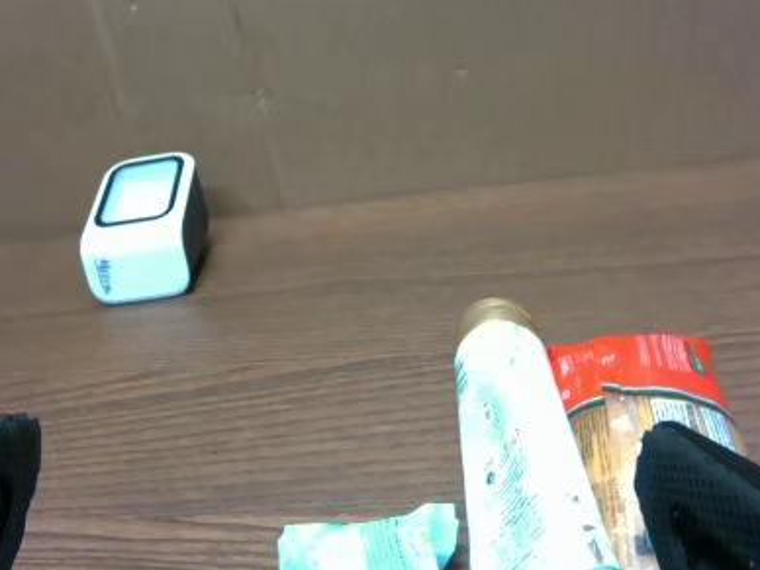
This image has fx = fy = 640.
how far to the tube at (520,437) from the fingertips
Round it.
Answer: Roughly 20 cm.
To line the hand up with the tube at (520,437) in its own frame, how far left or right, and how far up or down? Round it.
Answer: Right by 8 cm; down by 13 cm.
